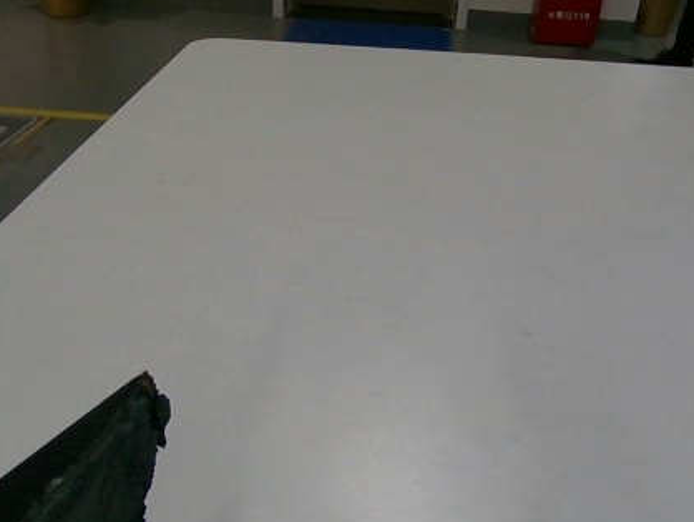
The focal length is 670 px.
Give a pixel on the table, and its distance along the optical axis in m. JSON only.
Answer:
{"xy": [419, 187], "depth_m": 0.415}

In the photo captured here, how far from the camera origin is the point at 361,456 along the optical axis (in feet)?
0.75

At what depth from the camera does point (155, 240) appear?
13.84 inches

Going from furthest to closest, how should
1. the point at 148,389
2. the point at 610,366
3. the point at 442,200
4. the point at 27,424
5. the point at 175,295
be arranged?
1. the point at 442,200
2. the point at 175,295
3. the point at 610,366
4. the point at 27,424
5. the point at 148,389

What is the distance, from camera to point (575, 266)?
339mm

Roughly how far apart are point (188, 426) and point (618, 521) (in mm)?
149

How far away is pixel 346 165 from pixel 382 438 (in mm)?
240

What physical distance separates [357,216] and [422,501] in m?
0.20

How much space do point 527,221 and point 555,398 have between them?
148 mm

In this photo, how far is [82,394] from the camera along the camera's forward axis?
0.831ft

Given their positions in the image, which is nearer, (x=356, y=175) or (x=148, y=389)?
(x=148, y=389)

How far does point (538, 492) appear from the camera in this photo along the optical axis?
216mm

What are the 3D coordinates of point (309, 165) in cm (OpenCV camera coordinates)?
(-2.4, -6.3, 43.8)

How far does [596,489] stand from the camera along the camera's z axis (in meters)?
0.22

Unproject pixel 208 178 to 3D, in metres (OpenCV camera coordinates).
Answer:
(-0.086, -0.051, 0.417)

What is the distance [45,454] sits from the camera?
8.0 centimetres

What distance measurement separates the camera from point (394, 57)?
672 mm

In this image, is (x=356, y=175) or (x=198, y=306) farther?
(x=356, y=175)
